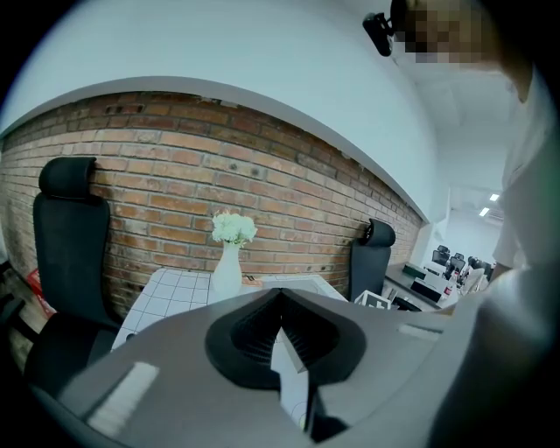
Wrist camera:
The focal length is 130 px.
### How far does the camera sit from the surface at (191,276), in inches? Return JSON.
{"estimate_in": 17.7}

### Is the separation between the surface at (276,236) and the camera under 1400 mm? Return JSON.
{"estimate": true}

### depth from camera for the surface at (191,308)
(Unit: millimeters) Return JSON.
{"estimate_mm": 309}

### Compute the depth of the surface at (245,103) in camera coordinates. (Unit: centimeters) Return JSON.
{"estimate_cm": 35.5}

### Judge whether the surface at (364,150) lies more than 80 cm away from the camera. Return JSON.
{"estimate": false}

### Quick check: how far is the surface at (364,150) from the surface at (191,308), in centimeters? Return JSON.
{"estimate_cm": 89.4}

